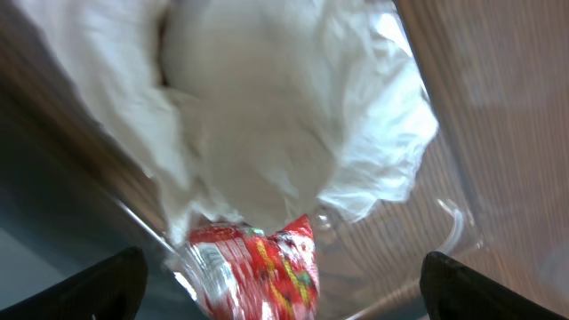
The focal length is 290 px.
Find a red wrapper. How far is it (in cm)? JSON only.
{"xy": [258, 268], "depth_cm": 14.2}
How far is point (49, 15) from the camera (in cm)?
9.4
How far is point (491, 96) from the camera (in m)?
0.149
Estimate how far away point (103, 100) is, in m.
0.101
